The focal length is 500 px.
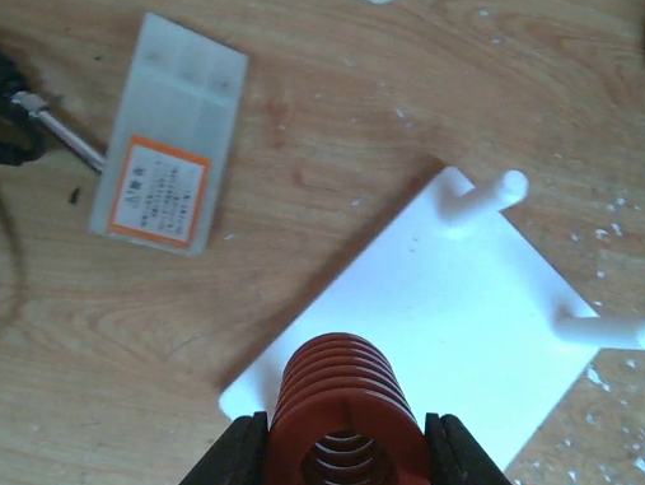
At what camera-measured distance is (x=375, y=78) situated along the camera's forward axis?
0.27 metres

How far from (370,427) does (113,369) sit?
0.17m

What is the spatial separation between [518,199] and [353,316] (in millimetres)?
89

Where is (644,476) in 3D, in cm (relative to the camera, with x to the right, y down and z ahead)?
(17.1, 12.4, 24.7)

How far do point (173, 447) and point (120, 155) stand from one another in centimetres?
12.9

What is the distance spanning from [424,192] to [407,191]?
1.7 cm

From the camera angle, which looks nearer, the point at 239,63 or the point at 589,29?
the point at 239,63

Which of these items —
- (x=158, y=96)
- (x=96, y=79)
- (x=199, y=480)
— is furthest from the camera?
(x=96, y=79)

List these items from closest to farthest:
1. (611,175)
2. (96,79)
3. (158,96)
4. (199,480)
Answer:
(199,480)
(158,96)
(96,79)
(611,175)

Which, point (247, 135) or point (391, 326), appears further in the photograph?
point (247, 135)

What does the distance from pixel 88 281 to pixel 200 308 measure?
0.169 ft

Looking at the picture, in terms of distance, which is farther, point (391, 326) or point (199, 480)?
point (391, 326)

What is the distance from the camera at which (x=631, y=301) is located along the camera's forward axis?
0.26 metres

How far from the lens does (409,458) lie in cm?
8.3

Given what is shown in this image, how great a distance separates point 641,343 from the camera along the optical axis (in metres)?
0.18

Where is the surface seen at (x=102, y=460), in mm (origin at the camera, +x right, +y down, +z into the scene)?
(-97, 96, 217)

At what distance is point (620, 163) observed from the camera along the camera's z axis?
0.28 m

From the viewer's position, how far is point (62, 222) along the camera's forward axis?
0.761 feet

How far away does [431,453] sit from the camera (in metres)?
0.08

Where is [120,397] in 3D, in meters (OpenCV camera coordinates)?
(-0.090, 0.070, 0.222)

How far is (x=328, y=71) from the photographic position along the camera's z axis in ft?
0.86

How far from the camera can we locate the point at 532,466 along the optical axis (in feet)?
0.79

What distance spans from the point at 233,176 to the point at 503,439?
0.594 ft
